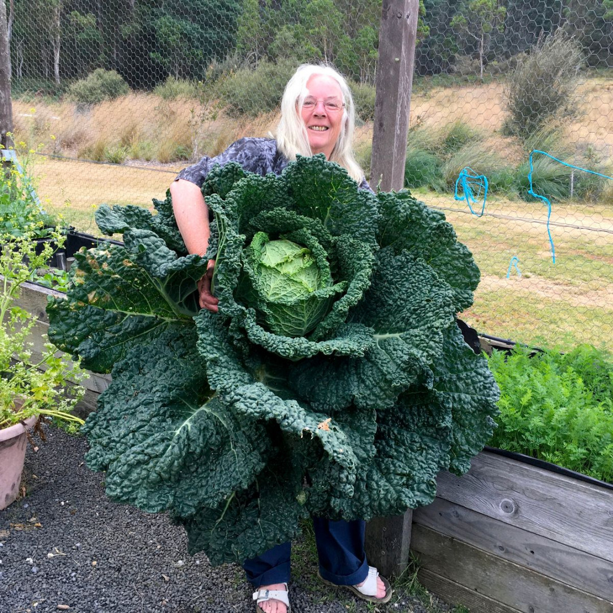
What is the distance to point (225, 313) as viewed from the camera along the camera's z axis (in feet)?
4.31

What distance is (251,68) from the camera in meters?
4.20

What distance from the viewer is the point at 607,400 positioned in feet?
5.96

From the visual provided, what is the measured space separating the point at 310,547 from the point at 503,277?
100 inches

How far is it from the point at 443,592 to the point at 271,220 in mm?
1333

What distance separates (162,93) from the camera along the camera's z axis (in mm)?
5547

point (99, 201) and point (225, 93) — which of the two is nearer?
point (225, 93)

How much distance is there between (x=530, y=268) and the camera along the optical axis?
3857 mm

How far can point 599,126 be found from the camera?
2867 millimetres

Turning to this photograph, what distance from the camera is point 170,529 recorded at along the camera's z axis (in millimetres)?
2086

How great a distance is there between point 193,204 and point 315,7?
7.99 feet

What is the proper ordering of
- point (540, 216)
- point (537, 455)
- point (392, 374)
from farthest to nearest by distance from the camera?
point (540, 216)
point (537, 455)
point (392, 374)

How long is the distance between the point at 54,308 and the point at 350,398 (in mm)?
860

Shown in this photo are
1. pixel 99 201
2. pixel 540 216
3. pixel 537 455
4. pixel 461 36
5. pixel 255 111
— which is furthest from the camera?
pixel 99 201

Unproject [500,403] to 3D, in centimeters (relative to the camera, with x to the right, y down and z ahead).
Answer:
(61, 31, 173)

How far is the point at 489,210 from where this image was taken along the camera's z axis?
145 inches

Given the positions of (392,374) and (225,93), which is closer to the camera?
(392,374)

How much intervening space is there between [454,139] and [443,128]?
0.10m

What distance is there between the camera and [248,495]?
1.43 meters

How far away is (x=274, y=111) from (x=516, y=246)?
6.85 feet

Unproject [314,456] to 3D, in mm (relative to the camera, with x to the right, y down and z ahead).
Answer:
(20, 365, 1329)

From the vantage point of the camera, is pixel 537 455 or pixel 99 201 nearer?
pixel 537 455

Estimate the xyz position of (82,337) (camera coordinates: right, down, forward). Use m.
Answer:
(-0.63, 0.09, 1.54)
